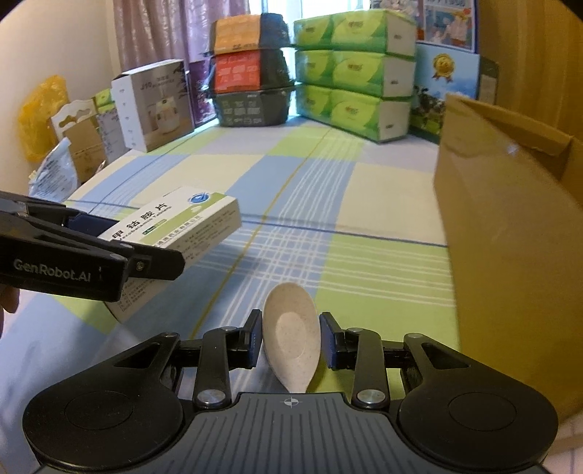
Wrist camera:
line length pixel 513,236 to the beige spoon @ 292,335 - 0.13 meters.
distance from pixel 278,262 to pixel 228,175 - 0.20 meters.
straight-line distance pixel 233,58 to pixel 422,120 - 0.40 meters.
pixel 414,147 to pixel 377,375 dist - 0.47 meters.
the beige spoon @ 292,335/pixel 278,262 closer to camera - The beige spoon @ 292,335.
